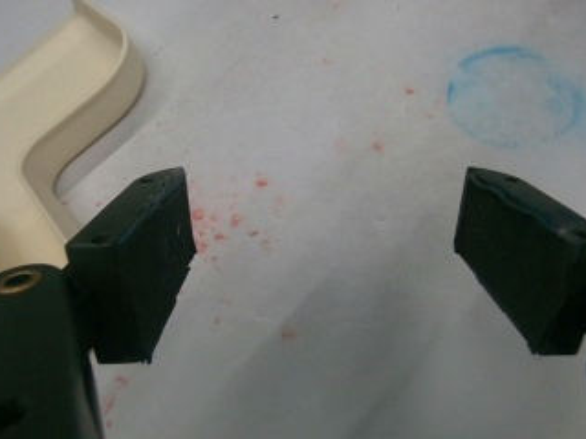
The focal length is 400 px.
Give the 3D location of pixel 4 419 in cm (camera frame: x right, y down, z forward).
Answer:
(-3.5, 2.5, 4.9)

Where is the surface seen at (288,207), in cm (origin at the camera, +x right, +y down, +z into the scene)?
(-0.2, -0.4, 14.6)

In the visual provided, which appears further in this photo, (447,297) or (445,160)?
(445,160)

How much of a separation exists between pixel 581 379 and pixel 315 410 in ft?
0.234

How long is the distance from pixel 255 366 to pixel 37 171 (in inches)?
4.88

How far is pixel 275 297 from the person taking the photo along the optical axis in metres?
0.131

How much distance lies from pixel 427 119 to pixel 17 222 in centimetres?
17.3

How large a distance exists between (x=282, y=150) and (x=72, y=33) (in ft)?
0.523

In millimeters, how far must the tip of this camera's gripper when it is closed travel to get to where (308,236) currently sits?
33

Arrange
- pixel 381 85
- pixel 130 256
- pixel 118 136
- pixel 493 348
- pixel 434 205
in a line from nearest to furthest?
1. pixel 130 256
2. pixel 493 348
3. pixel 434 205
4. pixel 381 85
5. pixel 118 136

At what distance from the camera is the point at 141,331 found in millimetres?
78

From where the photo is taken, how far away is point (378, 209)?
137 mm

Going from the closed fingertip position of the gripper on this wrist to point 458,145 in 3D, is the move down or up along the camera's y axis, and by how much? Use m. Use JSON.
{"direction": "up", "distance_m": 0.022}

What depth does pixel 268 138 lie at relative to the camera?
0.163 meters

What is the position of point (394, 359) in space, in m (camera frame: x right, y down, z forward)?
(0.030, 0.041, 0.114)

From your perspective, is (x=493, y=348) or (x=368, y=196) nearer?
(x=493, y=348)

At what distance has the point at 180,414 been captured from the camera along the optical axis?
121 mm

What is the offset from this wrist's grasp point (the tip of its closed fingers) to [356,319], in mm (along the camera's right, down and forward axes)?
(12, 35, 14)

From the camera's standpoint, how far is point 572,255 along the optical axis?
0.223 feet

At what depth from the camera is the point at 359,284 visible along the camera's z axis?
12.7 cm

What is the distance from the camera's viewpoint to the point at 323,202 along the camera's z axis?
0.470 feet

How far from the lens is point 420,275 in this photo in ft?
0.405

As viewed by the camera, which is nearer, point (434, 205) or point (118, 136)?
point (434, 205)

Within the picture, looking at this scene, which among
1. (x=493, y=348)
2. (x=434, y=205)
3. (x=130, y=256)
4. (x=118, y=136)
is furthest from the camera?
(x=118, y=136)

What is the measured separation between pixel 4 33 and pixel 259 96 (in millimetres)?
191

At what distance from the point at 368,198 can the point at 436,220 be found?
0.024 m

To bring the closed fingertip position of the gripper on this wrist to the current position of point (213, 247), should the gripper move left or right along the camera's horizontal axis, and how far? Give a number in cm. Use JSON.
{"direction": "left", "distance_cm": 3.7}
